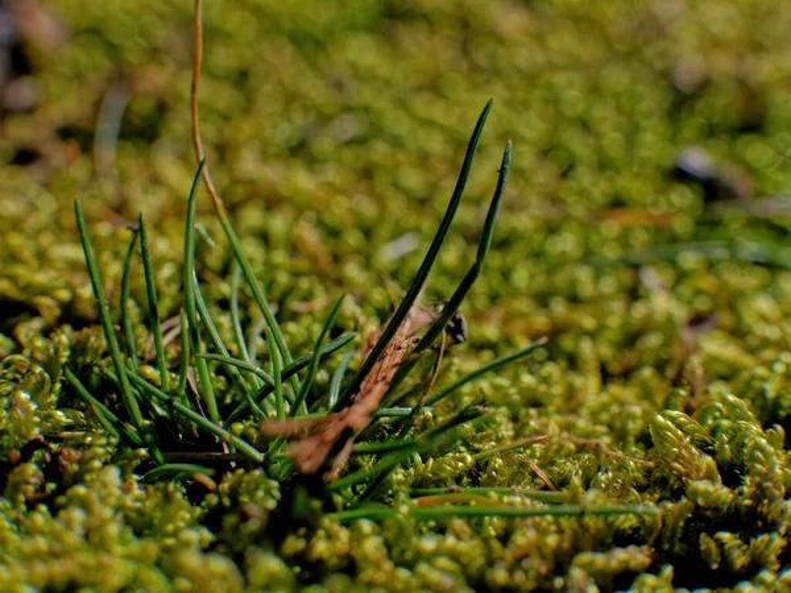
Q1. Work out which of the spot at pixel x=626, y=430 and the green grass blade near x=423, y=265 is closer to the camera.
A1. green grass blade near x=423, y=265

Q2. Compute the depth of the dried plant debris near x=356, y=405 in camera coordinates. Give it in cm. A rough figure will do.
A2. 12

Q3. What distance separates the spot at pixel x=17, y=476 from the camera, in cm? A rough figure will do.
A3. 12

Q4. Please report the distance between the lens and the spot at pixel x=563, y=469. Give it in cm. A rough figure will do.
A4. 14

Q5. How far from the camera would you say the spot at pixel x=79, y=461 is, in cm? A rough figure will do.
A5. 12

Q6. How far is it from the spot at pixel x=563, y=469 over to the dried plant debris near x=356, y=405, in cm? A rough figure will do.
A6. 3

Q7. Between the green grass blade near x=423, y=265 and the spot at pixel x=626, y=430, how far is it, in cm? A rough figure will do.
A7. 5

